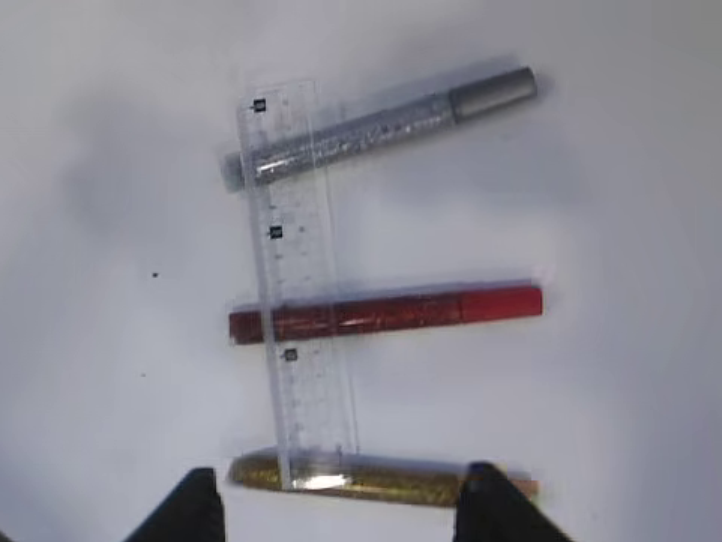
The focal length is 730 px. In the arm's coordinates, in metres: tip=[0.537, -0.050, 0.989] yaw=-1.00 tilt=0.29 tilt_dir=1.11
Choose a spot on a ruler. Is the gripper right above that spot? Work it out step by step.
Ruler: pixel (290, 206)
Where the gripper would land: (393, 315)
Gap right in the picture ≈ -0.043 m
Gap up in the picture ≈ 0.043 m
Picture right, in the arm's axes = (cos(yaw), sin(yaw)) = (cos(-1.00), sin(-1.00)) = (0.540, -0.841)
Picture up, in the arm's axes = (-sin(yaw), cos(yaw)) = (0.841, 0.540)
Move = gap right * picture right + gap up * picture up = -0.043 * (0.540, -0.841) + 0.043 * (0.841, 0.540) = (0.013, 0.059) m
Goal = tip + move = (0.537, -0.050) + (0.013, 0.059) = (0.550, 0.009) m
Length of the move = sqrt(0.013^2 + 0.059^2) = 0.060 m
Lined up (within 0.02 m)? 0.060 >= 0.02, so no
